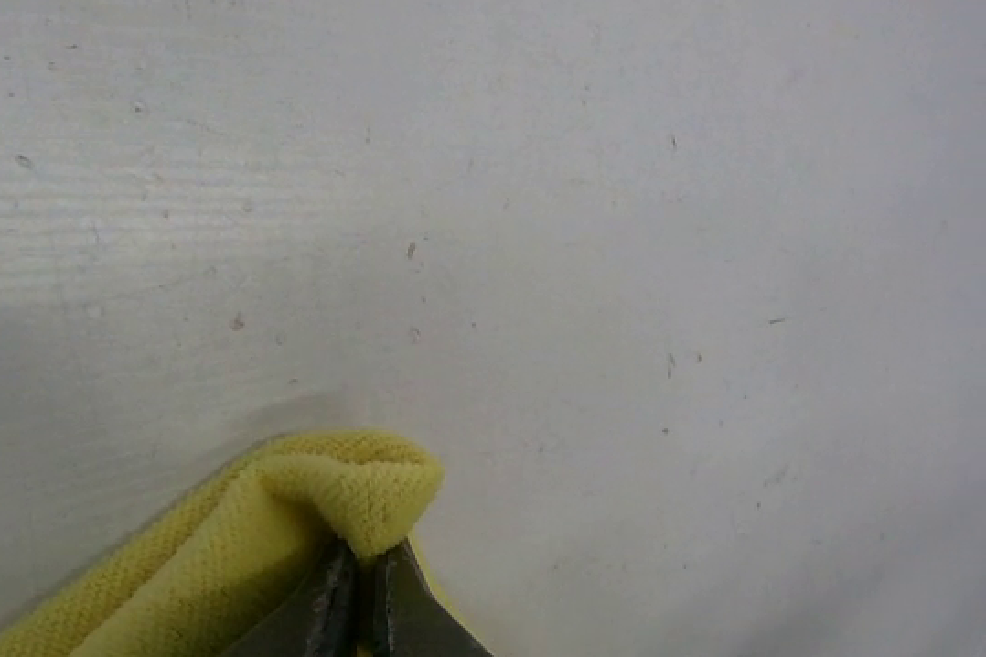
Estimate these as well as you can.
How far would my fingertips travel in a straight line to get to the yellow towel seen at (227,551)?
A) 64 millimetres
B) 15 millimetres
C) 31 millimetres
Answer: C
